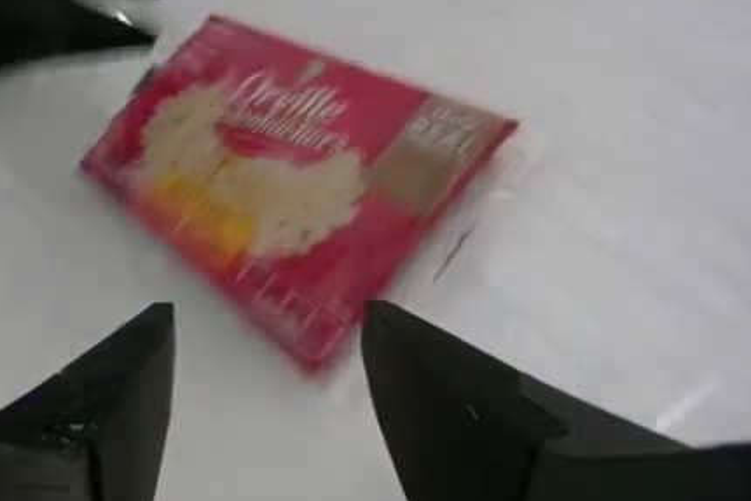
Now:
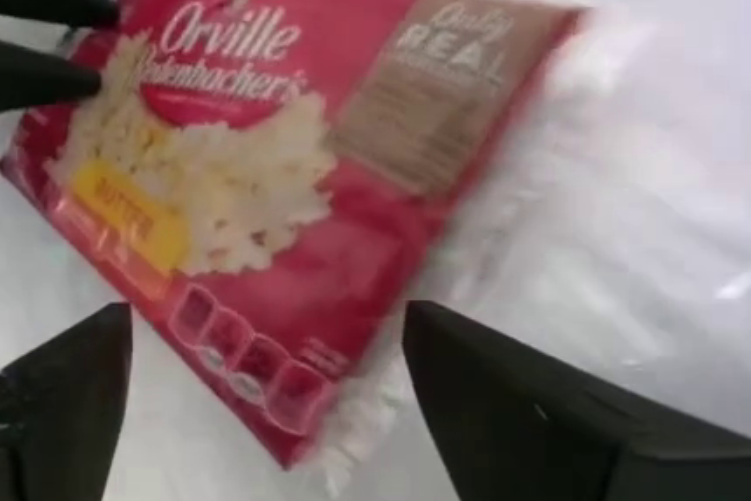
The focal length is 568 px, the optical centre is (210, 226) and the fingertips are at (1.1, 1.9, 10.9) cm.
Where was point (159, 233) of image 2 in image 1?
[231, 226]
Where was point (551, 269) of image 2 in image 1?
[493, 260]
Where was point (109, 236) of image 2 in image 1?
[185, 224]
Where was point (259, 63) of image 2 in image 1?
[314, 123]
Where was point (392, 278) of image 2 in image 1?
[391, 264]
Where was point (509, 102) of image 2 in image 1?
[470, 168]
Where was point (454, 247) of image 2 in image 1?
[433, 246]
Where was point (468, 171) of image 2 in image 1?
[445, 206]
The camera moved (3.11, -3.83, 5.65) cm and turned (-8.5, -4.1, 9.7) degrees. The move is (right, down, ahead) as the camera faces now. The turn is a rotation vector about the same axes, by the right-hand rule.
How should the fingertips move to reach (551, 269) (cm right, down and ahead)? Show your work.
Same point in image 1: (493, 260)
Lens distortion: small
Corrected for the turn = (493, 260) rotated by (8.5, 4.1, -9.7) degrees = (543, 121)
Disparity in y = 121 - 269 = -148 px
Pixels from centre = 121 - 226 = -105 px
Depth = (focal length * move down - pixels from centre * move ahead) / disparity = (568 * (-3.83) - (-105) * 5.65) / (-148) = (-2175.44 - (-593.25)) / (-148) = -1582.19 / (-148) = 10.7 cm
Right of the camera = (x - centre x) * depth / focal length = (551 - 210) * 10.7 / 568 = 6.4 cm
Down from the camera = (y - centre y) * depth / focal length = (269 - 226) * 10.7 / 568 = 0.8 cm
From the fingertips = (right, down, depth) - fingertips = (6.4, 0.8, 10.7) - (1.1, 1.9, 10.9) = (5.3, -1.1, -0.2) cm
Would closing now pinch that exact spot? no
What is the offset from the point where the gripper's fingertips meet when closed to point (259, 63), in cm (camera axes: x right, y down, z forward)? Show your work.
Same point in image 1: (314, 123)
Lens distortion: small
Corrected for the turn = (314, 123) rotated by (8.5, 4.1, -9.7) degrees = (334, 10)
Disparity in x = 334 - 259 = 75 px
Pixels from centre = 334 - 210 = 124 px
Depth = (focal length * move right - pixels from centre * move ahead) / disparity = (568 * 3.11 - 124 * 5.65) / 75 = (1766.48 - 700.6) / 75 = 1065.88 / 75 = 14.2 cm
Right of the camera = (x - centre x) * depth / focal length = (259 - 210) * 14.2 / 568 = 1.2 cm
Down from the camera = (y - centre y) * depth / focal length = (63 - 226) * 14.2 / 568 = -4.1 cm
From the fingertips = (right, down, depth) - fingertips = (1.2, -4.1, 14.2) - (1.1, 1.9, 10.9) = (0.1, -6.0, 3.3) cm
Would closing now pinch that exact spot? no
